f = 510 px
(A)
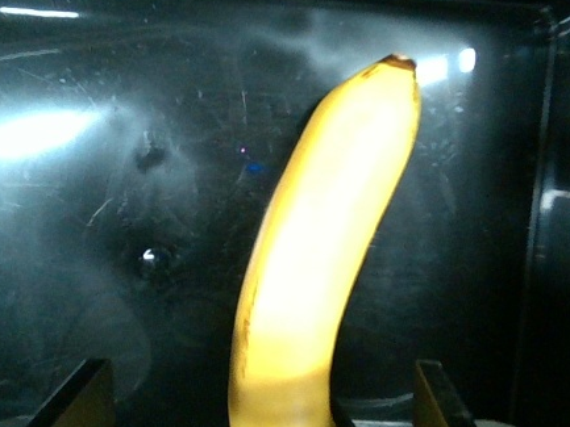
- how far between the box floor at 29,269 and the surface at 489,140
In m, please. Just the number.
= 0.187
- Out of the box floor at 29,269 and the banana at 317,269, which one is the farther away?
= box floor
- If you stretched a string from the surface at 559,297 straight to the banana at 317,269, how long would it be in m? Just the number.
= 0.100
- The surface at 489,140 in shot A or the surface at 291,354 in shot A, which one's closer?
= surface at 291,354 in shot A
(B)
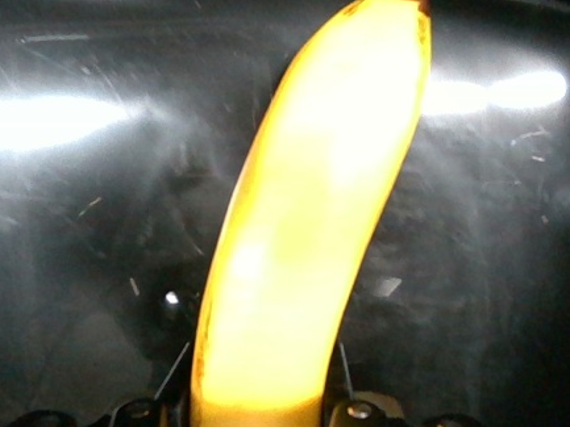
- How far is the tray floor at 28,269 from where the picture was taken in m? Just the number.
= 0.158
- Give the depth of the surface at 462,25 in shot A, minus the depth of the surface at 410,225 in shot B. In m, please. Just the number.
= 0.040
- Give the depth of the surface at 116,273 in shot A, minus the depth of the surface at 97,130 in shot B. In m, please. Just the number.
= 0.049
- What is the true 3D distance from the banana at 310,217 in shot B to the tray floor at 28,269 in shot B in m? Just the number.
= 0.097
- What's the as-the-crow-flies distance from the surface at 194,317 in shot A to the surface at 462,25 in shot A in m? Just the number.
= 0.155
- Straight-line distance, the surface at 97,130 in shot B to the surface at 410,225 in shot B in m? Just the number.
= 0.098
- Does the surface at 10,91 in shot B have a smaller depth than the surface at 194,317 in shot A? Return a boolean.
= true
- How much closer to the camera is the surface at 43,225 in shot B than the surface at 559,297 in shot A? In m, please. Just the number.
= 0.036
